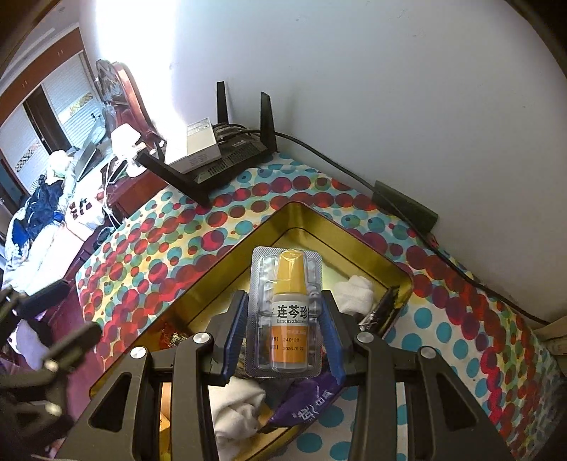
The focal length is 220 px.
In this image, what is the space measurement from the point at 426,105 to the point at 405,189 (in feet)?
0.39

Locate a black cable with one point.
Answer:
(354,177)

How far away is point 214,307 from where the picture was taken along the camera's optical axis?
22.2 cm

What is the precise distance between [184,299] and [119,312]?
147mm

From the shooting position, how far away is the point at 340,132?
261mm

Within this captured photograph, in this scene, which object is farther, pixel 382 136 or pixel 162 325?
pixel 382 136

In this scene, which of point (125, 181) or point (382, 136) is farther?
point (125, 181)

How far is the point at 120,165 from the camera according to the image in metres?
0.78

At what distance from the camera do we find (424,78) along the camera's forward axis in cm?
13.1

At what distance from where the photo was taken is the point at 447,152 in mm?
167

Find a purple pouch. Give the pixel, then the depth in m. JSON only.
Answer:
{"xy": [312, 400], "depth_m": 0.129}

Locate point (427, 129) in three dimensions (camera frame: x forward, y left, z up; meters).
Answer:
(0.169, -0.152, 0.116)

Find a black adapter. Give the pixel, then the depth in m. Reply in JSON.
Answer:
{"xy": [404, 205], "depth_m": 0.254}

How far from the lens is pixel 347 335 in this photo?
0.254 ft

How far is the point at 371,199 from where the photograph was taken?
0.29 metres

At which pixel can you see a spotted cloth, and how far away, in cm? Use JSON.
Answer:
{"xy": [149, 255], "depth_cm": 27.4}

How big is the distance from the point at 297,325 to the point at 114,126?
156.0 cm

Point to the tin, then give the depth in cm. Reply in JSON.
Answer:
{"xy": [400, 273], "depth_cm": 17.4}

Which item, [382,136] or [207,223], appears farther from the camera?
[207,223]

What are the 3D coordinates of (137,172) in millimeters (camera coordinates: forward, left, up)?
(735, 609, 288)

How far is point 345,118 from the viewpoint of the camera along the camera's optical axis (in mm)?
239

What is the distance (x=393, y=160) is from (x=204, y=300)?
0.889 feet

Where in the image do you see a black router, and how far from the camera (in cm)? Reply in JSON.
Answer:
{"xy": [226, 159], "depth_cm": 31.5}
